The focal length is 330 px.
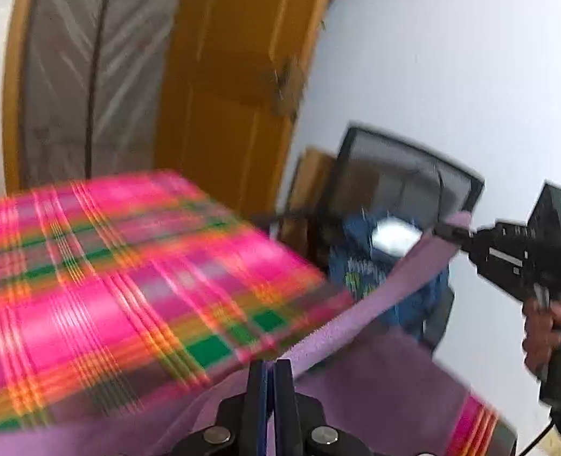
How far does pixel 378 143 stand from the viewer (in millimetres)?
860

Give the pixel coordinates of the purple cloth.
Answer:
[344,330]

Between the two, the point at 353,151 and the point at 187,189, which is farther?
the point at 353,151

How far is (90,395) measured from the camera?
0.644ft

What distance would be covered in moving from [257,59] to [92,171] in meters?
1.06

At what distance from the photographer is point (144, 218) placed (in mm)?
459

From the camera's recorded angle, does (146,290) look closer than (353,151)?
Yes

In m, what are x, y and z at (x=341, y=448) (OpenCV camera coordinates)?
(0.015, 0.051, 0.064)

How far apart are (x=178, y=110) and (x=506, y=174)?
1.29m

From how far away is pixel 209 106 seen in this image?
3.834 feet

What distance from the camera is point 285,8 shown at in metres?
0.80

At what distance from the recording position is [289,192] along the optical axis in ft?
4.03

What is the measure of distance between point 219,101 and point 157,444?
1128 millimetres

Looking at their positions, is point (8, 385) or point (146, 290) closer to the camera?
point (8, 385)

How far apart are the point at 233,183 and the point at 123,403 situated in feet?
3.13

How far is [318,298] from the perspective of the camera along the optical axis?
0.38 metres

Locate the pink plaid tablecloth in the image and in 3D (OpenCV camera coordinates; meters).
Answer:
(59, 292), at (-0.230, 0.058, 0.282)

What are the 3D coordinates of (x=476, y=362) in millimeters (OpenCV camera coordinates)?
(633, 401, 855)

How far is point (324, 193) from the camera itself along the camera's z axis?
954 millimetres
